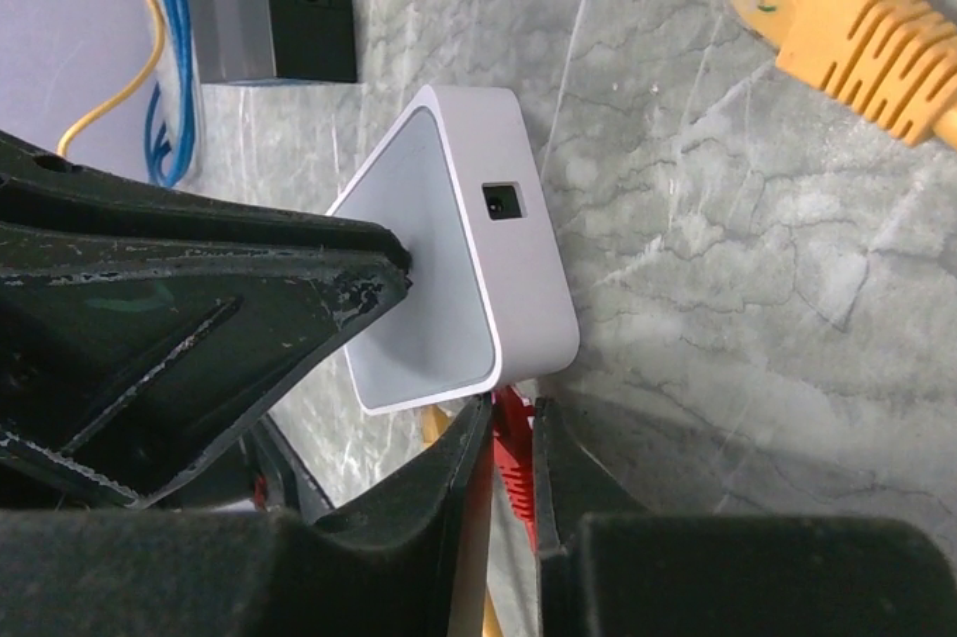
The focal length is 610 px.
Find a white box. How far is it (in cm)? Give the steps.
Pixel: (480, 331)
Edges: (402, 115), (475, 392)
Size in pixels = √((475 - 402)² + (392 - 115)²) = 286 px
Actual size ≈ 6.8 cm
Depth = focal length × actual size / size in pixels = 610 × 6.8 / 286 = 14.5 cm
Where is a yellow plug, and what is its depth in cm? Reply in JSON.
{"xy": [877, 52], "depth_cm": 7.3}
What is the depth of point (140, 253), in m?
0.122
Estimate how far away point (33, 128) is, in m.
0.584
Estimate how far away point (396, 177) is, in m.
0.155
